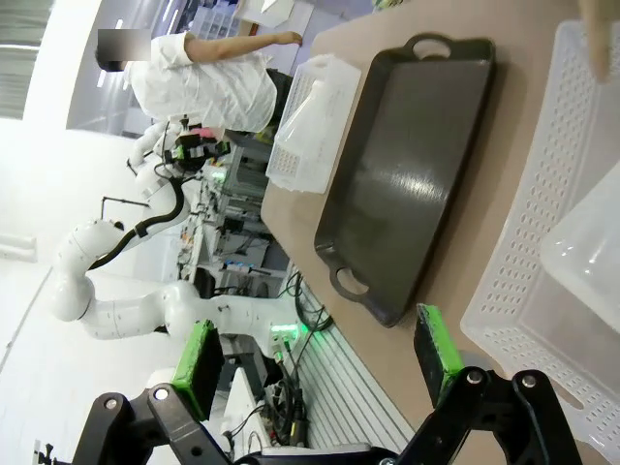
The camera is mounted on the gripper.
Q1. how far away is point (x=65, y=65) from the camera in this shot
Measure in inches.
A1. 122.3 in

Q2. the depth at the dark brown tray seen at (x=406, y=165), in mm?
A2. 495 mm

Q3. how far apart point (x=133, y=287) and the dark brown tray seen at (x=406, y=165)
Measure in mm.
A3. 3968 mm

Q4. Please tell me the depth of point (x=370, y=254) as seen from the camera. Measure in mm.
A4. 543 mm

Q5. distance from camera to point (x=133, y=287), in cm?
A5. 372.6 cm

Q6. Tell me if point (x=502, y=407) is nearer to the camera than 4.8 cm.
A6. no

